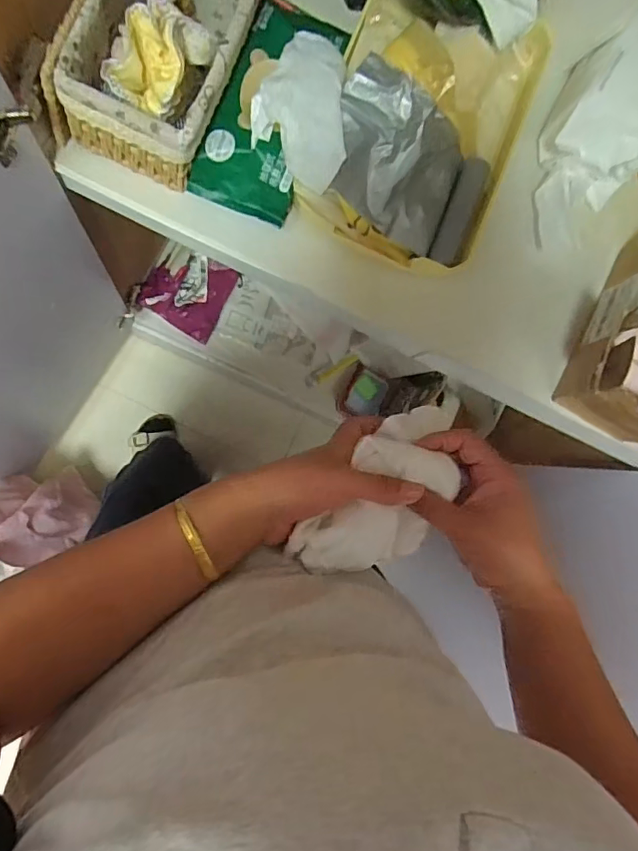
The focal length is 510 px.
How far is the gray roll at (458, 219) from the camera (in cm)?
52.2
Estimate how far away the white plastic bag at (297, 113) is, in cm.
46.0
